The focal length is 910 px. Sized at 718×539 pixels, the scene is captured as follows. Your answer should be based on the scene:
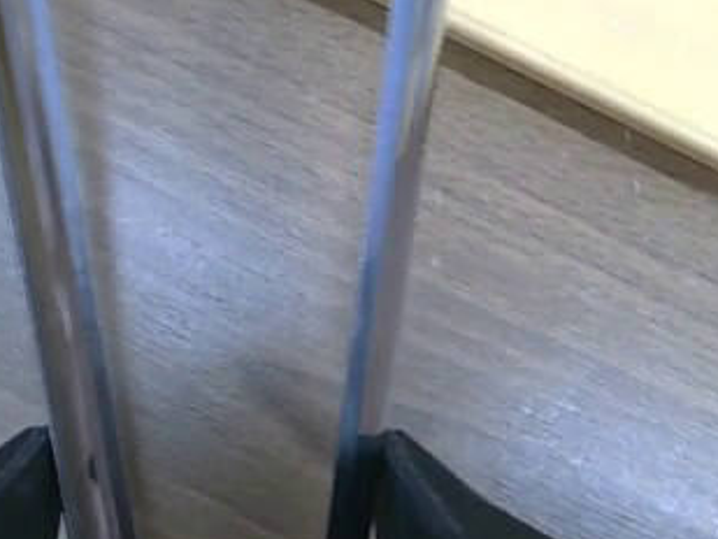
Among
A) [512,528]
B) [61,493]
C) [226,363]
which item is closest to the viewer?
[512,528]

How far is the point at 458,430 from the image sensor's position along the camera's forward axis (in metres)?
0.17

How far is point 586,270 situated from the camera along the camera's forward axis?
17.8 centimetres

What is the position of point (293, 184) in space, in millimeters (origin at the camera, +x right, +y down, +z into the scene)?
(-13, -16, 174)

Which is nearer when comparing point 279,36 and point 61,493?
point 61,493

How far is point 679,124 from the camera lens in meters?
0.17

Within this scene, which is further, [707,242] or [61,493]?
[707,242]

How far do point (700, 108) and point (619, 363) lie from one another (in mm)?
50

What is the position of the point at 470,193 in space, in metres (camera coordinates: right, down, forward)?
(0.021, -0.014, 0.178)

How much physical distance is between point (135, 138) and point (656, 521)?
0.12 m

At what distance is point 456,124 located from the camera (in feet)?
0.59

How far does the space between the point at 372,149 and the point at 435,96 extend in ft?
0.05

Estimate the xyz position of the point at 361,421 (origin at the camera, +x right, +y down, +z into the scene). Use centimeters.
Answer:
(0.0, 2.9, 17.0)

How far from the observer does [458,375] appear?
6.82 inches

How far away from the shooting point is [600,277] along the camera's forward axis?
0.585 ft

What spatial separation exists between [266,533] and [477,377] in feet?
0.16

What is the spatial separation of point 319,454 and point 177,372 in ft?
0.10

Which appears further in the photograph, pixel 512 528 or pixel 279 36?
pixel 279 36

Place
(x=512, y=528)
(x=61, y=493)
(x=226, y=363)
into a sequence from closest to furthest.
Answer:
1. (x=512, y=528)
2. (x=61, y=493)
3. (x=226, y=363)

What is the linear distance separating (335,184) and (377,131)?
1.3cm

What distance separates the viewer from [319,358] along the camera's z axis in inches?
6.73

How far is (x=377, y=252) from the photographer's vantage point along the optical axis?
17.4 centimetres

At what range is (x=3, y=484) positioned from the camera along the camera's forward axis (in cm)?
11.1
